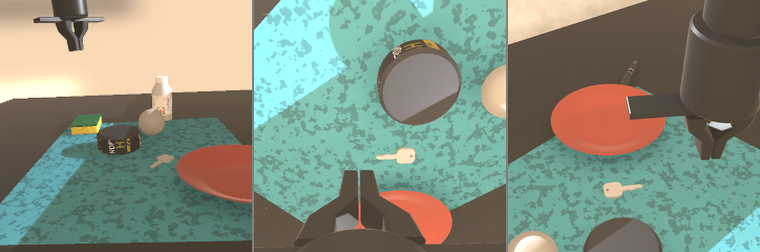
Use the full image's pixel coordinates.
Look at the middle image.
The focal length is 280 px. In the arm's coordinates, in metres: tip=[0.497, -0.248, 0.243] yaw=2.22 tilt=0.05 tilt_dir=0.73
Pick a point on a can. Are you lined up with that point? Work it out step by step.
Can: pixel (418, 82)
Spot straight below the gripper: (356, 62)
Gap right in the picture ≈ 0.061 m
Gap up in the picture ≈ -0.009 m
Picture right, in the arm's axes = (cos(yaw), sin(yaw)) = (cos(2.22), sin(2.22)) = (-0.605, 0.797)
Picture up, in the arm's axes = (-sin(yaw), cos(yaw)) = (-0.797, -0.605)
Move = gap right × picture right + gap up × picture up = 0.061 × (-0.605, 0.797) + (-0.009) × (-0.797, -0.605) = (-0.030, 0.054) m
Goal = tip + move = (0.497, -0.248) + (-0.030, 0.054) = (0.467, -0.194) m
Length of the move = √((-0.030)² + 0.054²) = 0.062 m
Lined up (within 0.02 m)? 0.062 ≥ 0.02, so no
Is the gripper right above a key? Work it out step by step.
Key: pixel (400, 156)
Spot straight below the gripper: (356, 62)
Gap right in the picture ≈ 0.056 m
Gap up in the picture ≈ -0.127 m
Picture right, in the arm's axes = (cos(yaw), sin(yaw)) = (cos(2.22), sin(2.22)) = (-0.605, 0.797)
Picture up, in the arm's axes = (-sin(yaw), cos(yaw)) = (-0.797, -0.605)
Move = gap right × picture right + gap up × picture up = 0.056 × (-0.605, 0.797) + (-0.127) × (-0.797, -0.605) = (0.067, 0.121) m
Goal = tip + move = (0.497, -0.248) + (0.067, 0.121) = (0.564, -0.127) m
Length of the move = √(0.067² + 0.121²) = 0.138 m
Lined up (within 0.02 m)? 0.138 ≥ 0.02, so no
